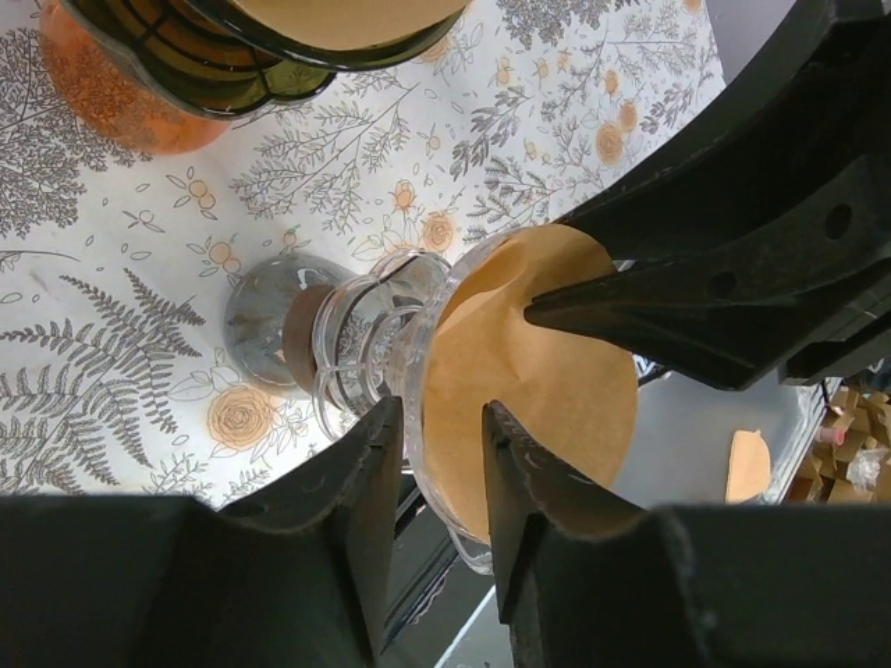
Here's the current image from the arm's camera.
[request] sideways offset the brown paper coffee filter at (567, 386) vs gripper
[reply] For the brown paper coffee filter at (567, 386): 0.047 meters right.
